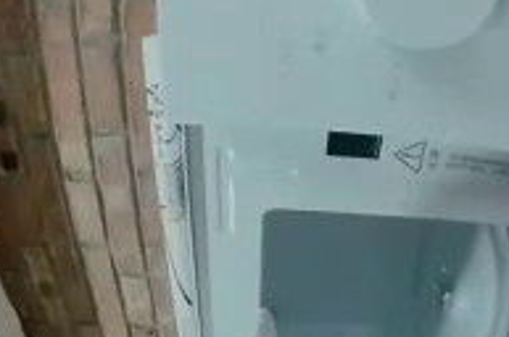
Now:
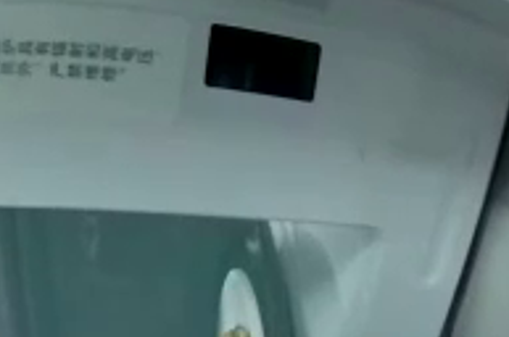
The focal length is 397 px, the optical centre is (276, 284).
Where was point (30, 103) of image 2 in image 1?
[478, 183]
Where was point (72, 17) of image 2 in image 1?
[504, 151]
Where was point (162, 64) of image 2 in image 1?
out of view
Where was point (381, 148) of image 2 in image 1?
out of view
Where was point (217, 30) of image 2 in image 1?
out of view
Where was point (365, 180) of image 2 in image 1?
out of view
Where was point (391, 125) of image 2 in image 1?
out of view
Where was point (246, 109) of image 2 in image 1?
out of view
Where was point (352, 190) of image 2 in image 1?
out of view
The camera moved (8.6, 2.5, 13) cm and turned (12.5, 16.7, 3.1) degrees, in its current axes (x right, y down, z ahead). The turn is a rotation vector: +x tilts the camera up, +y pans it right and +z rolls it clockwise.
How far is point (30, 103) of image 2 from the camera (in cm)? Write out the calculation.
Same point in image 1: (478, 183)
Lens distortion: too large to triangulate
Depth by eye ≈ 6.7 cm
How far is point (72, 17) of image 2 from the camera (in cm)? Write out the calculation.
Same point in image 1: (504, 151)
Lens distortion: too large to triangulate
Depth by eye ≈ 6.2 cm
